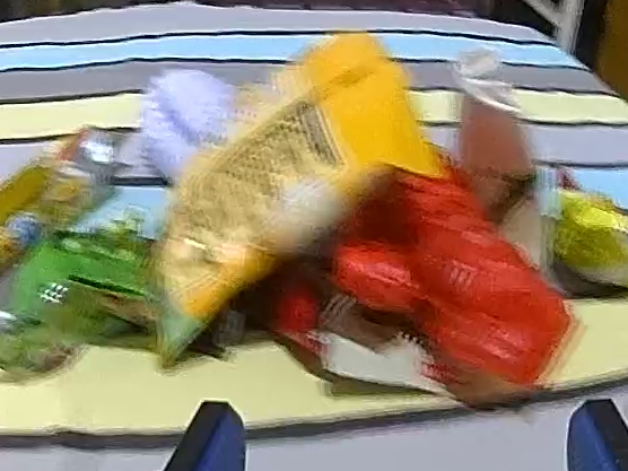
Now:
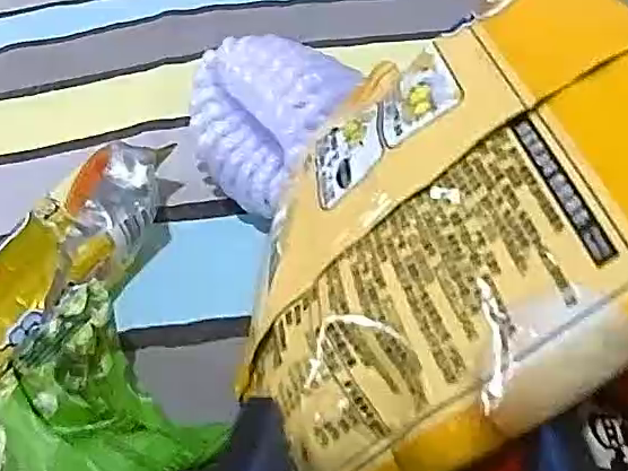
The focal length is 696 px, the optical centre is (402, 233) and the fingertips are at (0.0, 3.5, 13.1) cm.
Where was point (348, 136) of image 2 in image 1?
[227, 121]
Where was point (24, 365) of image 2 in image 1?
[21, 234]
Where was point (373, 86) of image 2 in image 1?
[250, 98]
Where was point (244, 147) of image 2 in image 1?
[173, 142]
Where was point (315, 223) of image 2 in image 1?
[199, 164]
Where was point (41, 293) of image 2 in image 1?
[33, 206]
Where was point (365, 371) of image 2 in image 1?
[208, 231]
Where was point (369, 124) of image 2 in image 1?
[242, 115]
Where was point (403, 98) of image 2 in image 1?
[261, 101]
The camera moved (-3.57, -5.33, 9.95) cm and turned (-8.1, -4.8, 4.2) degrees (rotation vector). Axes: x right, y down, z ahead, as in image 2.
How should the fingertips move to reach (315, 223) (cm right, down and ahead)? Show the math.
Same point in image 1: (199, 164)
Lens distortion: small
Without the rotation = (199, 164) rotated by (8.1, 4.8, -4.2) degrees = (249, 78)
Disparity in y = 78 - 223 = -145 px
Pixels from centre = 78 - 233 = -155 px
Depth = (focal length * move down - pixels from centre * move ahead) / disparity = (696 * (-5.33) - (-155) * 9.95) / (-145) = (-3709.68 - (-1542.25)) / (-145) = -2167.43 / (-145) = 14.9 cm
Right of the camera = (x - centre x) * depth / focal length = (315 - 402) * 14.9 / 696 = -1.9 cm
Down from the camera = (y - centre y) * depth / focal length = (223 - 233) * 14.9 / 696 = -0.2 cm
Offset = (right, down, depth) - fingertips = (-1.9, -0.2, 14.9) - (0.0, 3.5, 13.1) = (-1.9, -3.7, 1.8) cm
If I closed now, would that point be between the fingertips? no
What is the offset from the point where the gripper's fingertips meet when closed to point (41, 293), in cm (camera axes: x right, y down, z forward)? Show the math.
Same point in image 1: (33, 206)
Lens distortion: noticeable, but triangulation still works here
Without the rotation = (33, 206) rotated by (8.1, 4.8, -4.2) degrees = (96, 134)
Disparity in y = 134 - 293 = -159 px
Pixels from centre = 134 - 233 = -99 px
Depth = (focal length * move down - pixels from centre * move ahead) / disparity = (696 * (-5.33) - (-99) * 9.95) / (-159) = (-3709.68 - (-985.05)) / (-159) = -2724.63 / (-159) = 17.1 cm
Right of the camera ≈ -9.8 cm
Down from the camera ≈ 1.6 cm
Offset = (right, down, depth) - fingertips = (-9.8, 1.6, 17.1) - (0.0, 3.5, 13.1) = (-9.8, -1.9, 4.0) cm
If I closed now, would that point be between the fingertips? no
